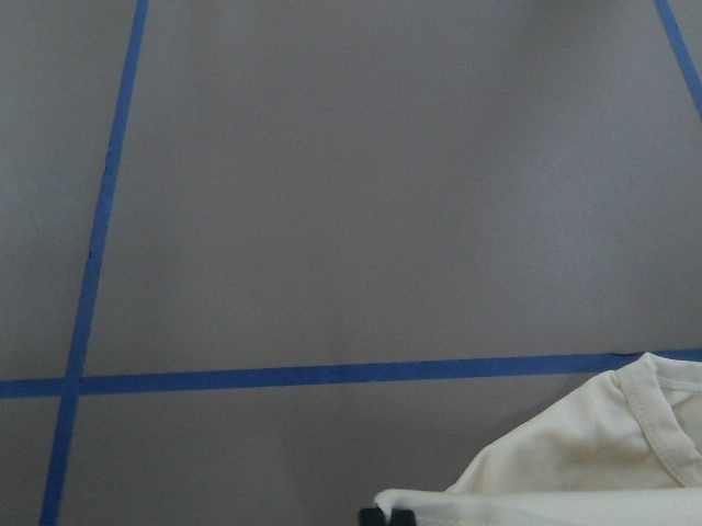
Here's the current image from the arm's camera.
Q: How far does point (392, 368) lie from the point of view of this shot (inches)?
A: 11.0 in.
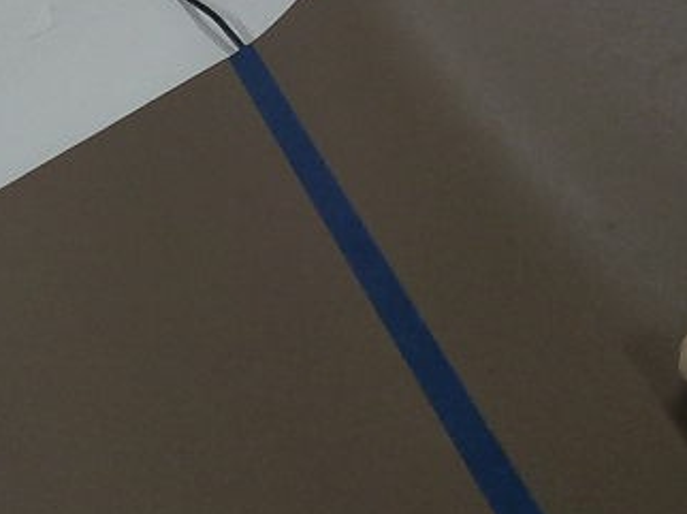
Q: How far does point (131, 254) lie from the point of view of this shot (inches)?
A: 12.6 in.
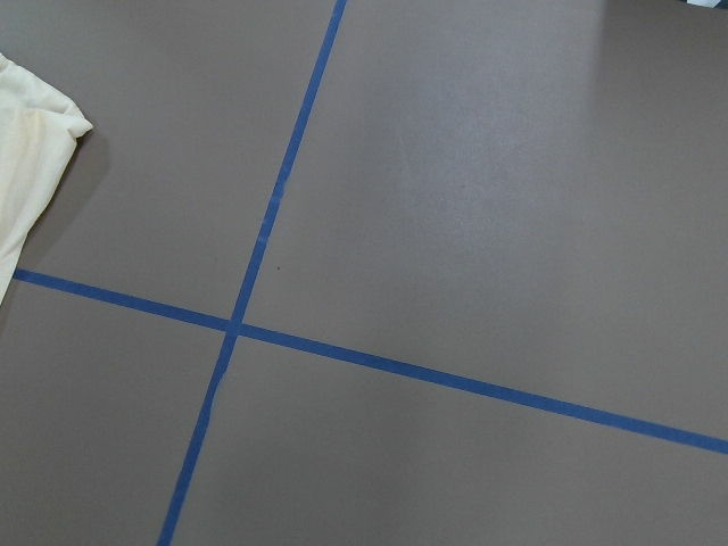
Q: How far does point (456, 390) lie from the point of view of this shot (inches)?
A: 16.1 in.
